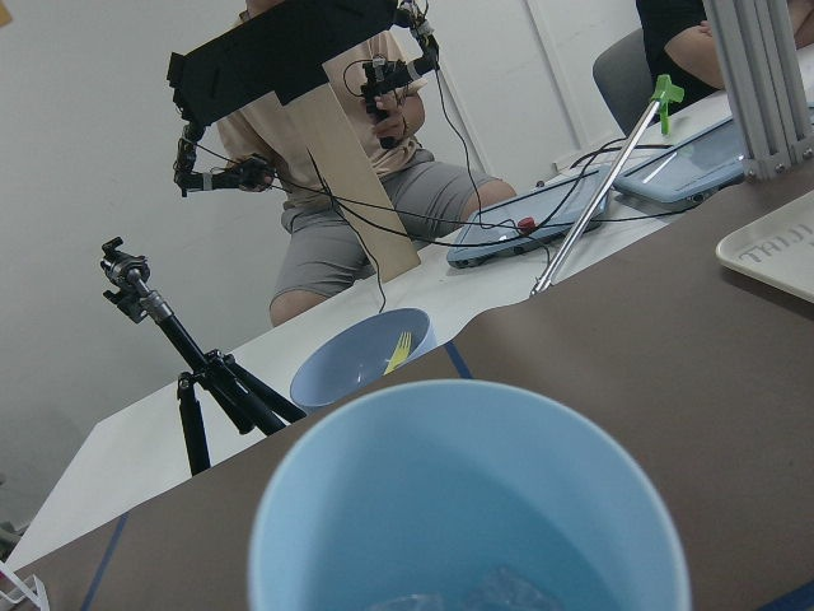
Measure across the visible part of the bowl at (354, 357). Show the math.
Actual span ≈ 19.6 cm
Edges: (290, 394), (428, 317)
Apparent span = √((428 - 290)² + (394 - 317)²) = 158 px
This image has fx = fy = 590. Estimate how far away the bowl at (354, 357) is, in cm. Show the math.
Depth = focal length · actual span / apparent span = 590 · 19.6 / 158 = 73.2 cm
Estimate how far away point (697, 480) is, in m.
0.34
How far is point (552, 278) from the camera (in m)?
0.84
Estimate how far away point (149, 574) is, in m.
0.52
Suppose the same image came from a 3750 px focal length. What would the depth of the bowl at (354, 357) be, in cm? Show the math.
Depth = focal length · actual span / apparent span = 3750 · 19.6 / 158 = 465.2 cm
